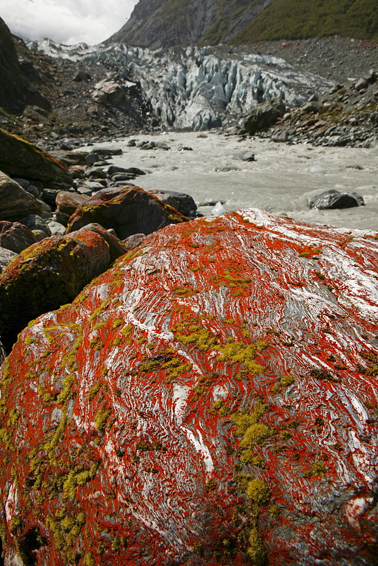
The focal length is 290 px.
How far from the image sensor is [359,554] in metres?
1.60

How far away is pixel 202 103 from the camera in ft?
164

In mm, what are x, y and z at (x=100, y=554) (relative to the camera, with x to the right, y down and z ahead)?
(-591, 1814, 1936)

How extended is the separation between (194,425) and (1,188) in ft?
32.6

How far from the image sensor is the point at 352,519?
166cm

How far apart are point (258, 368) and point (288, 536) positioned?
42.2 inches

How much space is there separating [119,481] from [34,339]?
2107 millimetres

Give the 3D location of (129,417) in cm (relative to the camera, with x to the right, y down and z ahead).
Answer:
(-49, 110, 237)

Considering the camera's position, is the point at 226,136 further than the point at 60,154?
Yes

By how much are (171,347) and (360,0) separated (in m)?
109

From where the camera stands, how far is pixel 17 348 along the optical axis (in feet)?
11.6

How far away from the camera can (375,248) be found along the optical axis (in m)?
3.59

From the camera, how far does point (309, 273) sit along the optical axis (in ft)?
11.4

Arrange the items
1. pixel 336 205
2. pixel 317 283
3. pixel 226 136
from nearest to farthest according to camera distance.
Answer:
pixel 317 283
pixel 336 205
pixel 226 136

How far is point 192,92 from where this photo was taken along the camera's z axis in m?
53.7

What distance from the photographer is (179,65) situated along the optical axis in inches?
2269

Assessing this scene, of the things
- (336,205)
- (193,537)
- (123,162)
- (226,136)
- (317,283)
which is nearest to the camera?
(193,537)

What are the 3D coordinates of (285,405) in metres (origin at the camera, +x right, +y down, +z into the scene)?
(0.73, 0.92, 2.19)

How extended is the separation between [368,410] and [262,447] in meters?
0.79

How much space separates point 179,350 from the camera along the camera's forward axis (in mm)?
2756

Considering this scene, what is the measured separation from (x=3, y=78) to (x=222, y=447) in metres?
63.6

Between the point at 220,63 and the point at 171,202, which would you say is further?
the point at 220,63

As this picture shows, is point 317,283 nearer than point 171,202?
Yes
